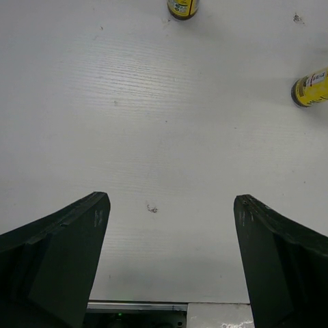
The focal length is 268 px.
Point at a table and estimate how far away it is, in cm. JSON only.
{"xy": [169, 102], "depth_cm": 38.4}
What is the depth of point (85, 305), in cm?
11.4
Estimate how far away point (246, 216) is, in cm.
12.6
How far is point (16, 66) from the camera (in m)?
0.36
